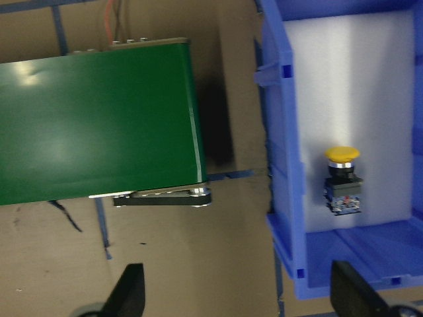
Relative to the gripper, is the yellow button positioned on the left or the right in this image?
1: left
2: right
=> 2
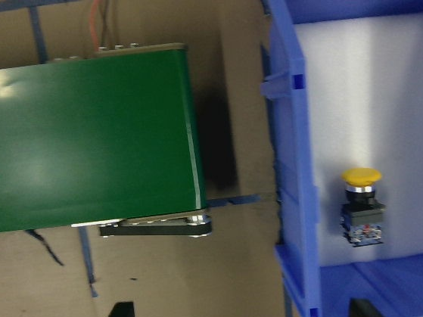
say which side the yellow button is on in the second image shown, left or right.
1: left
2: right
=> 2
